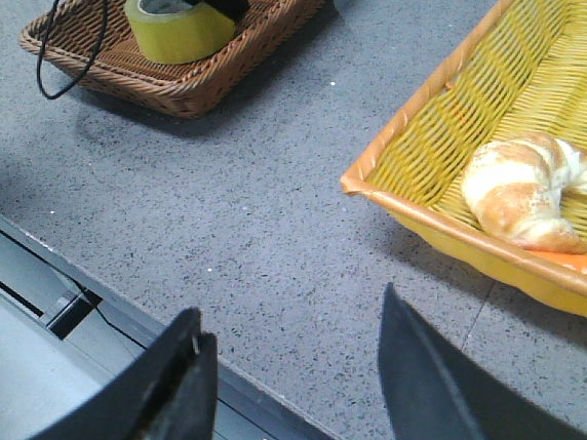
Q: Of the two, the point at (503, 298) and the point at (139, 47), which one is farther back?
A: the point at (139, 47) B: the point at (503, 298)
A: A
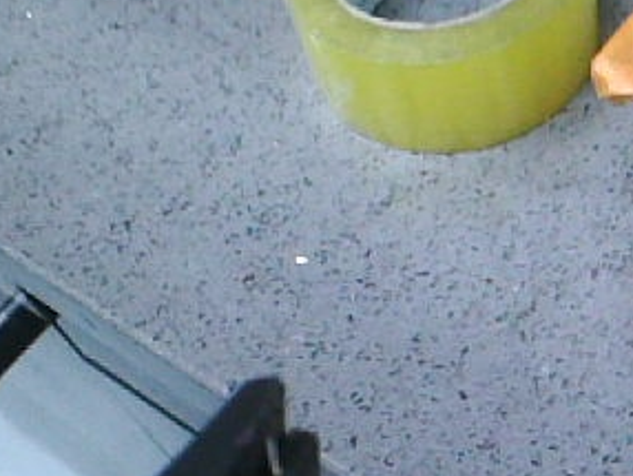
Q: Of the two, the point at (3, 140) and the point at (193, 293), which one is farther back?
A: the point at (3, 140) B: the point at (193, 293)
A: A
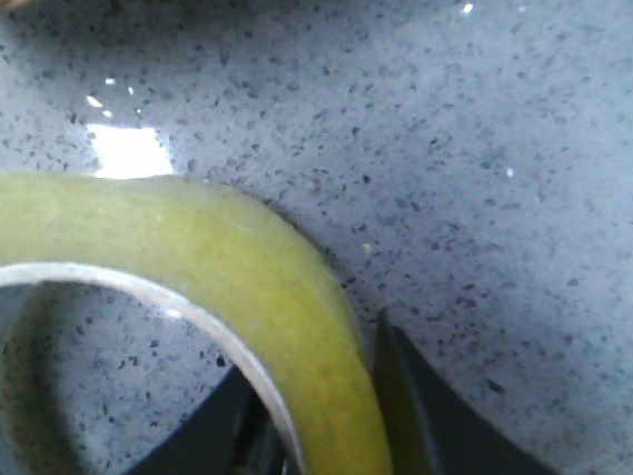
Q: Of the two, the point at (328, 413) and the point at (599, 145), which one is farther back?
A: the point at (328, 413) B: the point at (599, 145)
A: B
